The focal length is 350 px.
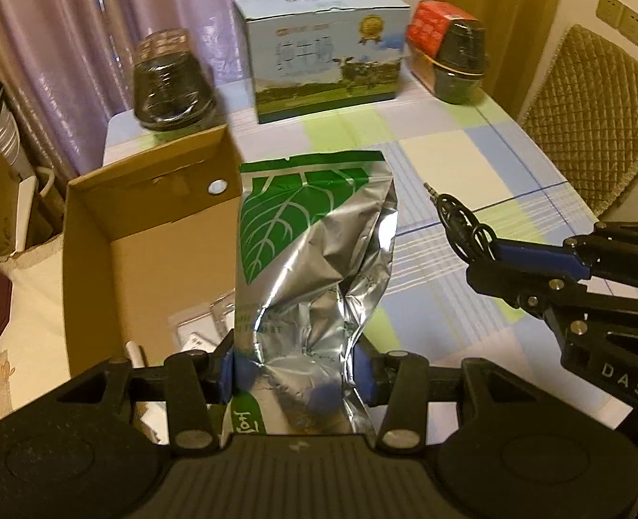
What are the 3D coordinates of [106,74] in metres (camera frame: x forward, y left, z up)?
(1.134, 0.877, 0.773)

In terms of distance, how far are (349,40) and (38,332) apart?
0.904 metres

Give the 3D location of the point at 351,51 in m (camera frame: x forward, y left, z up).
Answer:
(0.513, -0.057, 0.342)

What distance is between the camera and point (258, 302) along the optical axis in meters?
0.116

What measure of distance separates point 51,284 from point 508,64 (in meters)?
1.434

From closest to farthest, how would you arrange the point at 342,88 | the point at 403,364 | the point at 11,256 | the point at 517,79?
the point at 403,364
the point at 342,88
the point at 11,256
the point at 517,79

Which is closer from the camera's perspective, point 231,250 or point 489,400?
point 489,400

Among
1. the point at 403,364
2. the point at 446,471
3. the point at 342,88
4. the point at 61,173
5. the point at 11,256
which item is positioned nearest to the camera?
the point at 446,471

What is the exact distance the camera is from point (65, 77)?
1049mm

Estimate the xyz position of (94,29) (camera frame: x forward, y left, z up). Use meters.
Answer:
(0.942, 0.851, 0.886)

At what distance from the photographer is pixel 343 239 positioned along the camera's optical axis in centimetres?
12.5

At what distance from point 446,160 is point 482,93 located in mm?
282

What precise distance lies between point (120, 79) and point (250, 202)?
1.492m

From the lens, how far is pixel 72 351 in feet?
0.793

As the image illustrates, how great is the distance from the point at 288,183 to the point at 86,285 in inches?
12.13

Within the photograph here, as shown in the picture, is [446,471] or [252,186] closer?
[446,471]

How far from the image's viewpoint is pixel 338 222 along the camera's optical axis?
4.92 inches

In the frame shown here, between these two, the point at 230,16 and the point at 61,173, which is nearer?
the point at 230,16

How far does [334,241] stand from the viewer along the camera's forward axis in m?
0.124

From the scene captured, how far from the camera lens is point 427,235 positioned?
47.1cm

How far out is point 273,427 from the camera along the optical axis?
0.107 meters

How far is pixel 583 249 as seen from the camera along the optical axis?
0.136 m

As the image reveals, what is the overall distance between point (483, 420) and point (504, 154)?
2.079 ft
